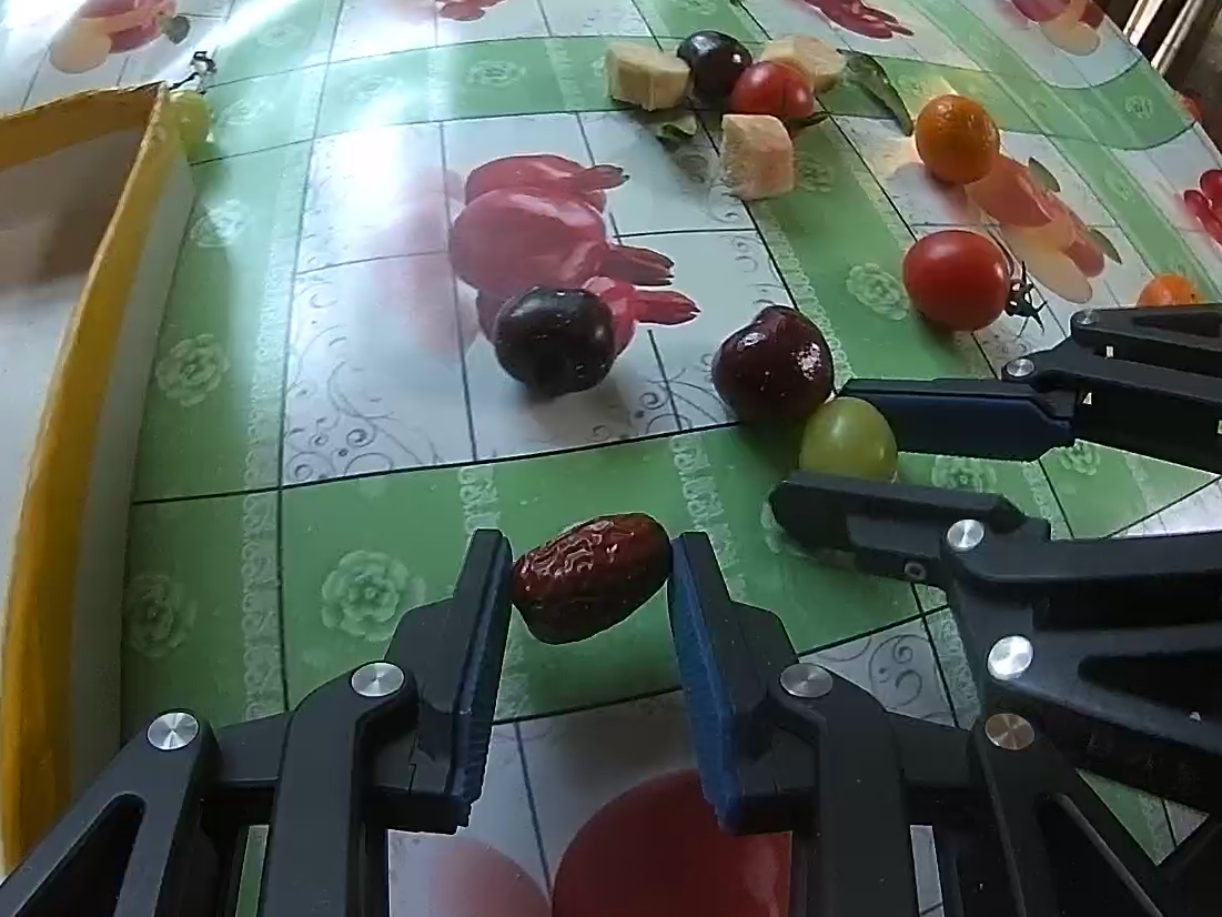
In a camera coordinate system whose z axis points into the scene, would the small red bumpy fruit near (573,586) sit at a lower z than the cherry tomato near (956,275)? yes
Cropping steadily from the left border, which object starts losing pixels first: the cherry tomato near (956,275) or the small red bumpy fruit near (573,586)? the small red bumpy fruit
Would it be correct to say the small red bumpy fruit near (573,586) sits farther from the lens than the cherry tomato near (956,275)? no
From the camera's view, can you rule out the small red bumpy fruit near (573,586) being to the left of the cherry tomato near (956,275)? no
